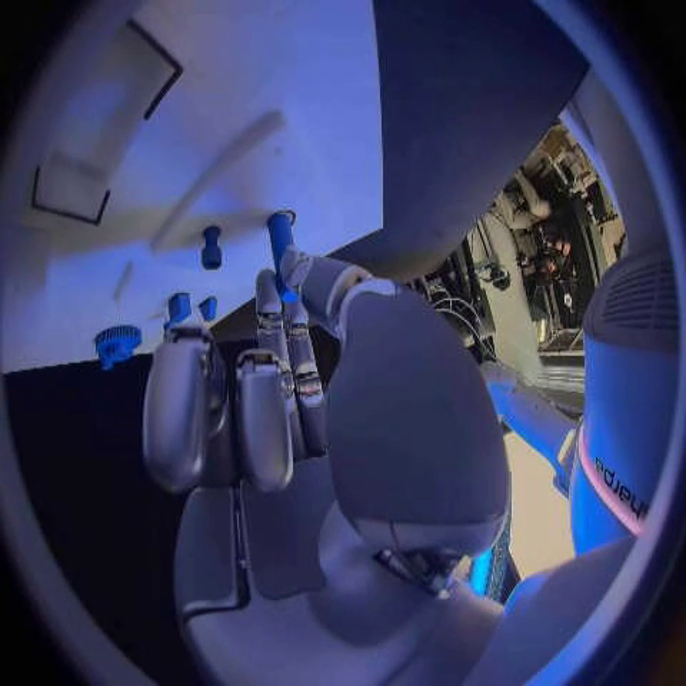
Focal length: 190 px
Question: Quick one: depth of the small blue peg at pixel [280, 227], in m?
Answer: 0.118

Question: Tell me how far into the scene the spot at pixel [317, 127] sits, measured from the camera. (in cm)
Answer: 7.3

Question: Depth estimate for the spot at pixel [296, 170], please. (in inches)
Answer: 3.7

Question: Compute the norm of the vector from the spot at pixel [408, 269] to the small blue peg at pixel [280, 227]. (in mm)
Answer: 374

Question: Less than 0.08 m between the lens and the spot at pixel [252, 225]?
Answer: No

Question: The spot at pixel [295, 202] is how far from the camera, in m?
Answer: 0.117

